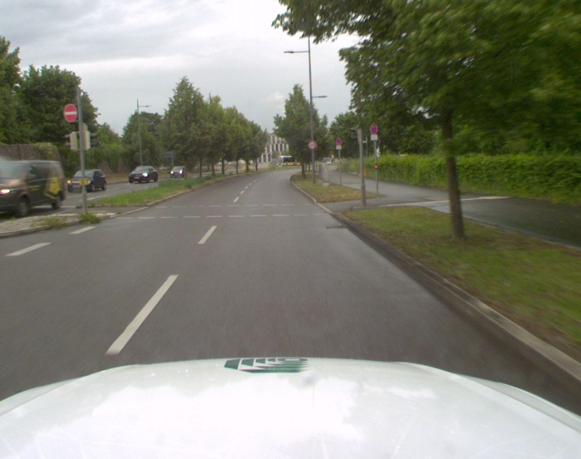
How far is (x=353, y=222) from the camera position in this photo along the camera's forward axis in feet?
40.5

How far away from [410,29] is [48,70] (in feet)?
181

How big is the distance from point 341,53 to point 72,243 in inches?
276

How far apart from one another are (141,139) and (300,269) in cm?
6463

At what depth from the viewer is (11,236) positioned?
11.6m

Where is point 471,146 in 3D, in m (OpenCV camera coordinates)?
(2.53, -1.18, 7.30)

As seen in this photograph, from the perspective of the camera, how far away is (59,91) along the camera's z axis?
52115mm

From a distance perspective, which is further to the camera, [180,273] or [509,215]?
[509,215]

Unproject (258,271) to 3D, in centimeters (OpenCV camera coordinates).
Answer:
(-50, 59, 753)

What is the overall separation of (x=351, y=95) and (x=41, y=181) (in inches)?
516

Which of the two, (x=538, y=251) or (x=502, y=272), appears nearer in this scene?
(x=502, y=272)

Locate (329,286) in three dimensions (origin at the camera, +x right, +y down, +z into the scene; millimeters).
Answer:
(471, 694, 6662)

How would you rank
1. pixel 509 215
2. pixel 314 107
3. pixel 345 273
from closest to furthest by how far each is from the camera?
pixel 345 273 → pixel 509 215 → pixel 314 107

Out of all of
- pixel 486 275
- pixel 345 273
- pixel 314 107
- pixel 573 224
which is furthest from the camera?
pixel 314 107

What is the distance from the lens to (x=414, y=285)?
264 inches

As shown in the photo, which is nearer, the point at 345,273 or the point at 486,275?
the point at 486,275

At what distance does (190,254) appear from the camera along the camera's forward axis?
8954 millimetres

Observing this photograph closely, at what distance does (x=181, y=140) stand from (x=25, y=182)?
19961mm

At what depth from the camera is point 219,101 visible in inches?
2056

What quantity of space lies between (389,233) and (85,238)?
21.7 ft

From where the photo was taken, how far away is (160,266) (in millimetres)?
8044

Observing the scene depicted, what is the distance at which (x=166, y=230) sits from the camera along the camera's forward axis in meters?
12.5

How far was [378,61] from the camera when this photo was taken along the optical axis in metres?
8.17
